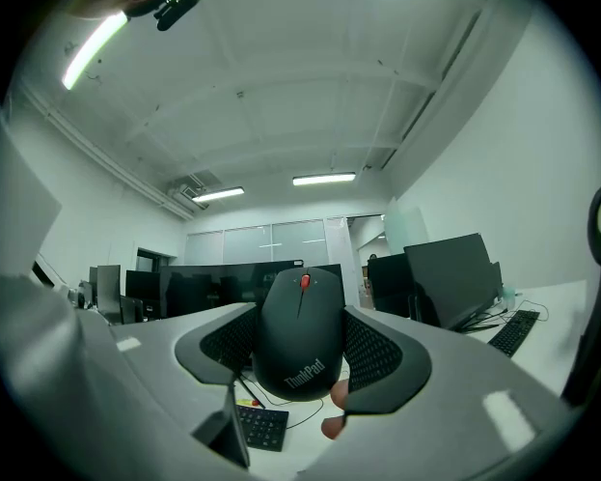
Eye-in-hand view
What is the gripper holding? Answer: The gripper is holding a black ThinkPad computer mouse with a red scroll wheel.
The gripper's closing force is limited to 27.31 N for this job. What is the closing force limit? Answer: The closing force limit is 27.31 N.
For this image, determine the depth of the point at <345, 175>. Tell me briefly. Answer: Depth: 241cm.
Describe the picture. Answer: A wide-angle view of a white office with monitors and keyboards on desks, with a gripper holding a black computer mouse in front.
How far does the point at <305, 228> lie from the point of view of this shot? Tell me briefly. Answer: Maybe 310cm.
ok so the mouse at <300, 331> and the point at <312, 236>, which one is further away from the camera in this shot
Tell me briefly. Answer: My answer is the point at <312, 236>.
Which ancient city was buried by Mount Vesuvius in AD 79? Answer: Pompeii was buried by the eruption of Mount Vesuvius in AD 79.
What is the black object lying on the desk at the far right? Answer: It is a black computer keyboard.
